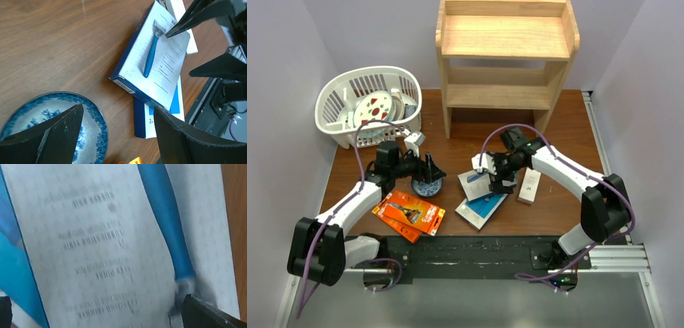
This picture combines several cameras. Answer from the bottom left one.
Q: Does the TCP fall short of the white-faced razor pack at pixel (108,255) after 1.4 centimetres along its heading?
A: Yes.
